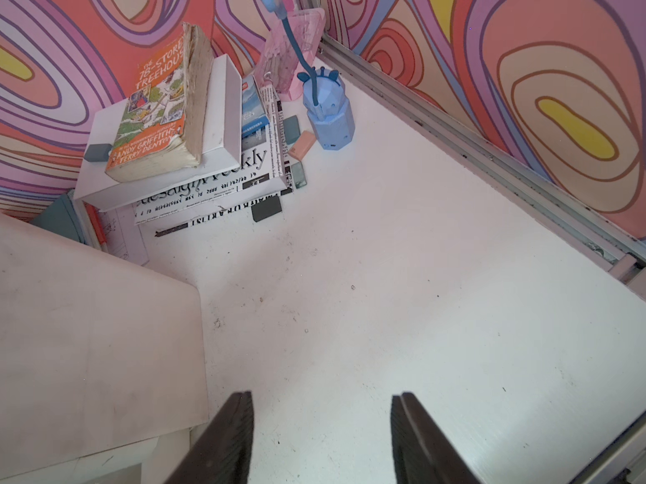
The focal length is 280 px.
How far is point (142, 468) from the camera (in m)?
0.28
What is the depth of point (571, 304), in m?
0.29
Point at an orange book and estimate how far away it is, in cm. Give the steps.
Pixel: (161, 129)
Opposite edges: (149, 176), (195, 25)
Apparent size = sqrt((195 - 149)**2 + (176 - 25)**2) = 158 px
Actual size ~ 21.5 cm
Depth = focal length * actual size / apparent size = 280 * 21.5 / 158 = 38.1 cm
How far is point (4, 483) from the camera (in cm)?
17.0
